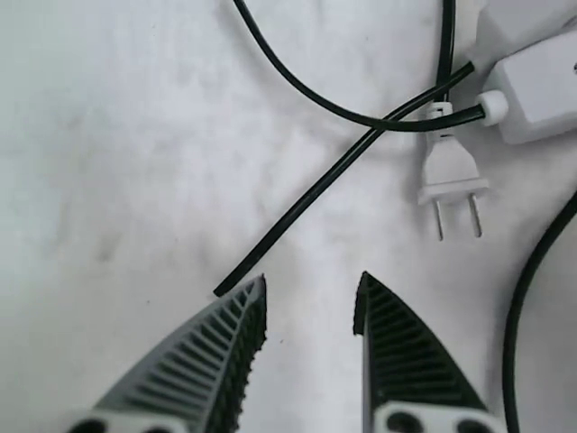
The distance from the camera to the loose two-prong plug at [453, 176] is 131 millimeters.
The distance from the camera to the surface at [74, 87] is 158 millimeters.
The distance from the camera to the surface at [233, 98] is 150 millimeters.
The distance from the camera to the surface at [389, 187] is 141 millimeters.
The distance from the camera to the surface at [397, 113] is 140 millimeters.
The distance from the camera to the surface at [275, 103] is 148 millimeters.
